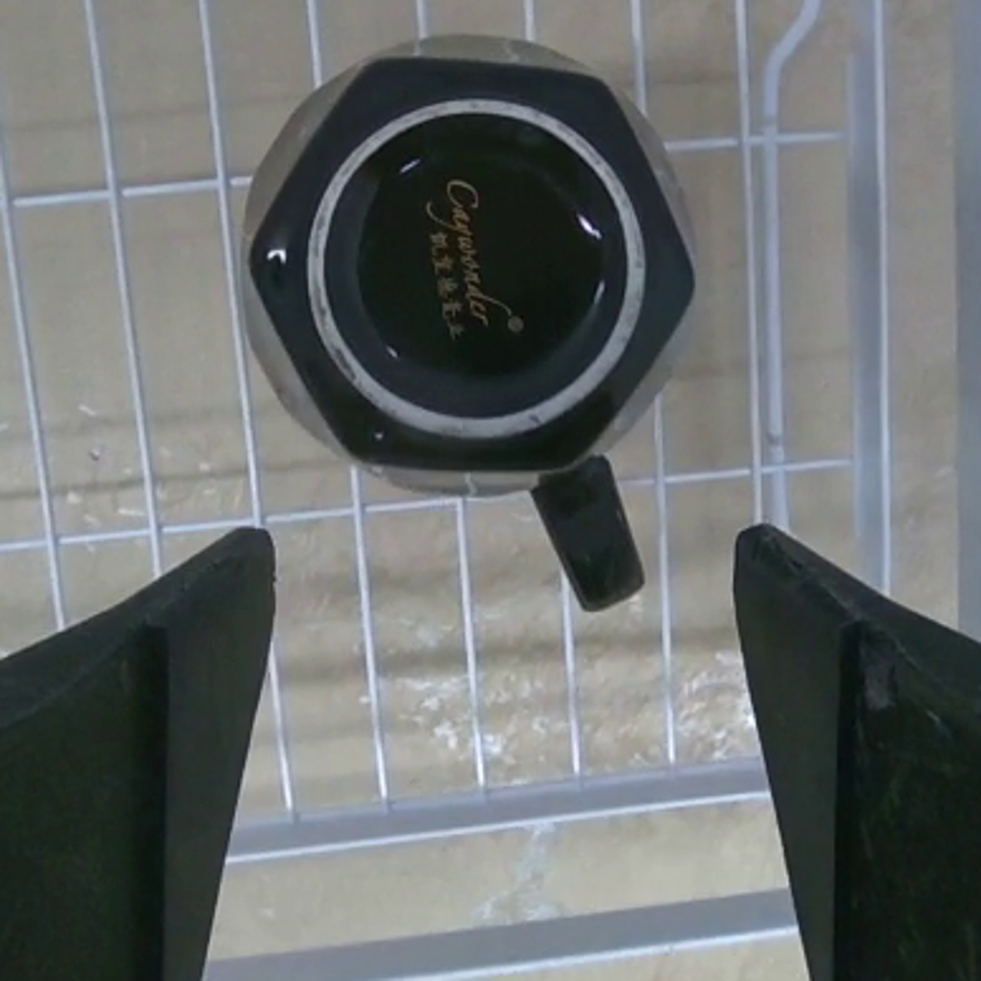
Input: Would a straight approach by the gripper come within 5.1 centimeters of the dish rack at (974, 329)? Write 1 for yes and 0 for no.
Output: 0
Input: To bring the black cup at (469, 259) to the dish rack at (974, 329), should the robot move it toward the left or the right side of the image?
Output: right
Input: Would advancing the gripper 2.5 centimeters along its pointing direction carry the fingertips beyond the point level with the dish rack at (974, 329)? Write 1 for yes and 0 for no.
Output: 0
